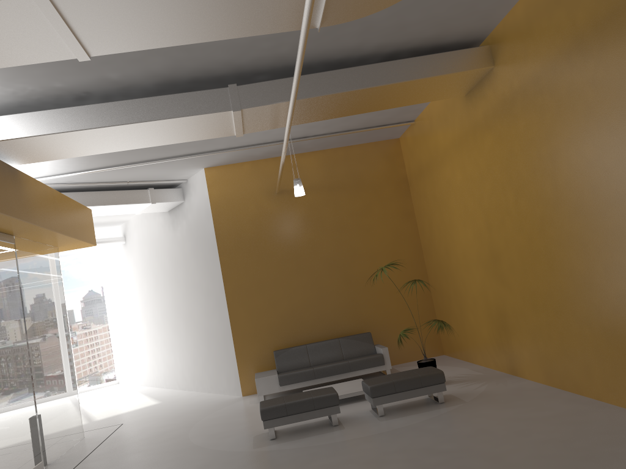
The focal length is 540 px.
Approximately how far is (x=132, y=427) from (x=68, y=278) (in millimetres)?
8582

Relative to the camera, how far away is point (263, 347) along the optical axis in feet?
34.3

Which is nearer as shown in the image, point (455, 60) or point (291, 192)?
point (455, 60)

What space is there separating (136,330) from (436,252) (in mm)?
8895

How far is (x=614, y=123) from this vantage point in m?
4.91

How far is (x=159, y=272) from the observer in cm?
1315

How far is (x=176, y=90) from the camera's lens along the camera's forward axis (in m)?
6.80

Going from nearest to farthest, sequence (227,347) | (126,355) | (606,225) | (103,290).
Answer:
1. (606,225)
2. (227,347)
3. (126,355)
4. (103,290)

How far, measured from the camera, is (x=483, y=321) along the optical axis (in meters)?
8.57

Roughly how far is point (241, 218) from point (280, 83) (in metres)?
4.53

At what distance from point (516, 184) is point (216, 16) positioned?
427 centimetres

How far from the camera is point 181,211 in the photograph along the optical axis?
38.7 feet

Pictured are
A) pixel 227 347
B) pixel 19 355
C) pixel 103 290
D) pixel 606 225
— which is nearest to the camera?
pixel 606 225

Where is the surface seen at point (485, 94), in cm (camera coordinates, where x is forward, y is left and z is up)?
(724, -230, 187)

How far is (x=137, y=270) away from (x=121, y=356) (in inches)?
133

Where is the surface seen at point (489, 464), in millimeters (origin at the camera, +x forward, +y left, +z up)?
(4652, -1519, -1975)

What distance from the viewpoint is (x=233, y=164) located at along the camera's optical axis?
1082cm

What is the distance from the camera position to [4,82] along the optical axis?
5.75 metres

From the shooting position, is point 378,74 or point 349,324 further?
point 349,324

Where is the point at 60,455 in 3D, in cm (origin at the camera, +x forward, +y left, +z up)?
(805, 375, -329)

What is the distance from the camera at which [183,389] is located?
1260 centimetres

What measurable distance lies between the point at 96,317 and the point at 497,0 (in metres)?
14.8

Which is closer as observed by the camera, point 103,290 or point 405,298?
point 405,298
